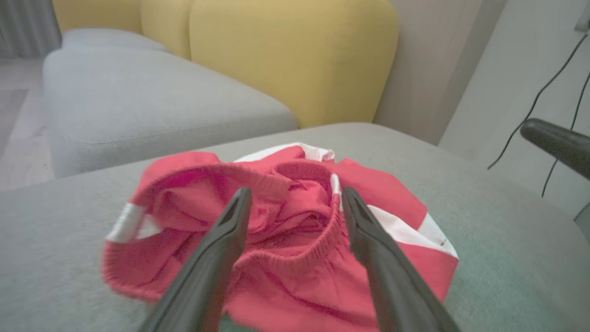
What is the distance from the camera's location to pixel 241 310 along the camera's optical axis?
0.121 m

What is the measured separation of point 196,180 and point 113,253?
55 mm

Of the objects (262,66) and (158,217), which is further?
(262,66)

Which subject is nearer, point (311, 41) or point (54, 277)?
point (54, 277)

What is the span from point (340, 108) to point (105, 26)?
2426 mm

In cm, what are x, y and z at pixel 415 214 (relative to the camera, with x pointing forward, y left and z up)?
(18.2, -9.8, -3.0)

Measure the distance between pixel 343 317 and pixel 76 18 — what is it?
2.850 metres

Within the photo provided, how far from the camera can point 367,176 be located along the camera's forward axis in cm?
20.2

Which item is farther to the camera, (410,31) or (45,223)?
(410,31)

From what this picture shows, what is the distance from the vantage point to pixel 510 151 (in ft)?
2.619

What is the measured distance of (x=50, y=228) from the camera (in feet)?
0.553

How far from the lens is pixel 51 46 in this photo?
86.93 inches

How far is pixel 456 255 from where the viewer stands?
0.169 metres

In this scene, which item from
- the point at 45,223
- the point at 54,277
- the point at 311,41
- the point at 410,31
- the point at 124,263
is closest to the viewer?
the point at 124,263

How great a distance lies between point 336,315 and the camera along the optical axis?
0.128 metres

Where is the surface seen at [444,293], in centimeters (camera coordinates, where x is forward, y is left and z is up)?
(14.5, -9.8, -7.6)

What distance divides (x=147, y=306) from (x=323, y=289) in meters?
0.105

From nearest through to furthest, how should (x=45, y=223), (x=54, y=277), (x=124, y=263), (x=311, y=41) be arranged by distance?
(x=124, y=263)
(x=54, y=277)
(x=45, y=223)
(x=311, y=41)

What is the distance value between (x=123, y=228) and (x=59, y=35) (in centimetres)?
356.0

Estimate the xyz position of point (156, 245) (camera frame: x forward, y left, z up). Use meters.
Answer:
(0.137, 0.085, -0.042)

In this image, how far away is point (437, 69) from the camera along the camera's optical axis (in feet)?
2.304

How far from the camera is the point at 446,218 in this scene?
262mm

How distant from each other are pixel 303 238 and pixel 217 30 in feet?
3.903
